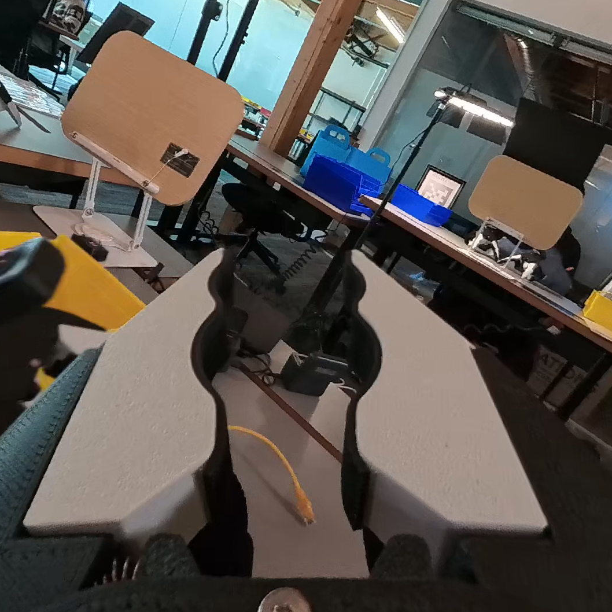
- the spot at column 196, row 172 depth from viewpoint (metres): 0.80
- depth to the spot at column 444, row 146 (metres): 4.00
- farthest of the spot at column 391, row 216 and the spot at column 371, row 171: spot at column 371, row 171
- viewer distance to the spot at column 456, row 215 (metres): 3.77
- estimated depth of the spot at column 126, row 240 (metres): 0.96
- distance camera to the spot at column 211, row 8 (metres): 0.95
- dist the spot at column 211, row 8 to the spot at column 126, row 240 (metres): 0.52
